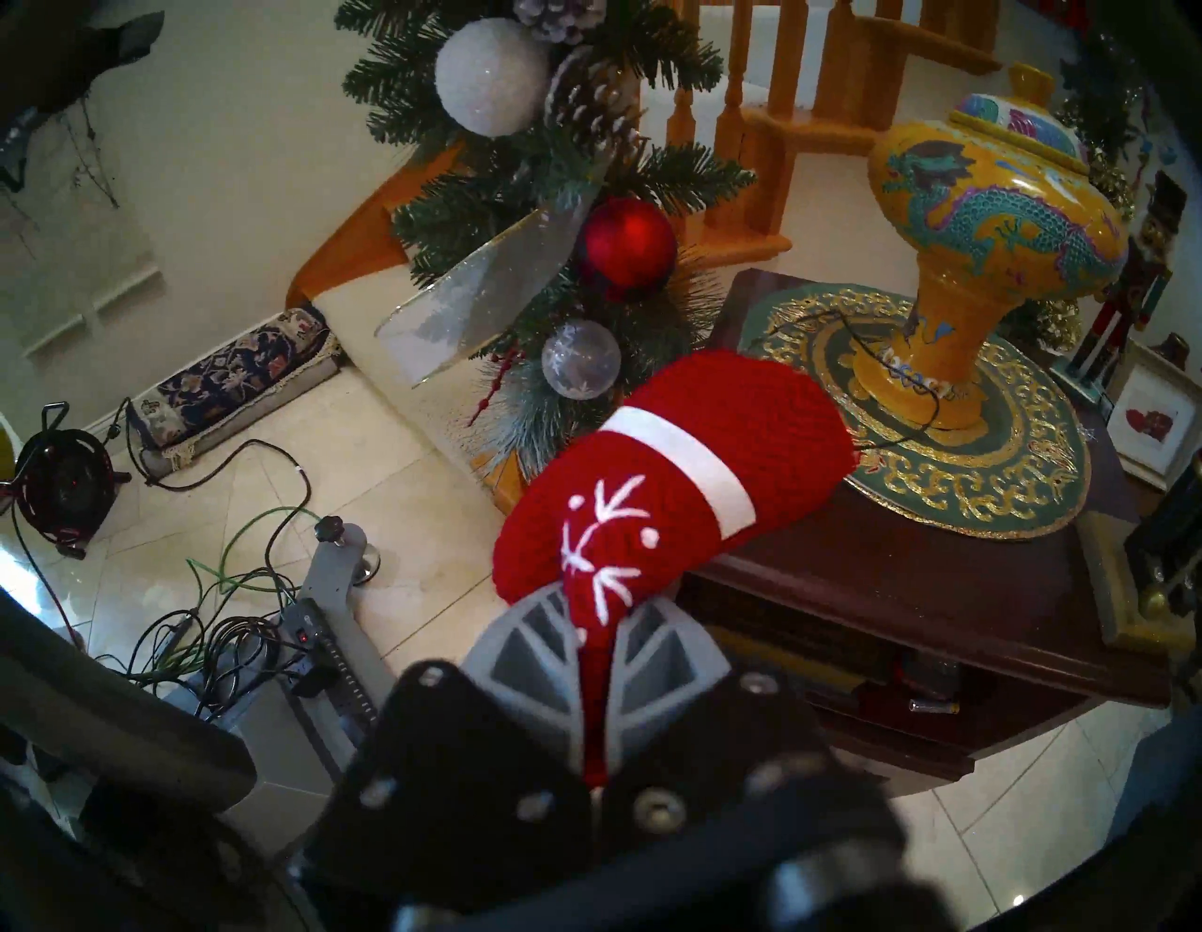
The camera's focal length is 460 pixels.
**Is the shiny red ball near <628, 243> less broad than 10 centimeters?
Options: Yes | No**
Yes

**Tell me whether the small red knitted mitten near <658, 494> has to head closer to the camera or farther from the camera to reach the shiny red ball near <628, 243>.
Options: closer | farther**
farther

**From the shiny red ball near <628, 243>, which vertical direction in the image leads to the small red knitted mitten near <658, 494>? Say up or down.
Options: down | up**
down

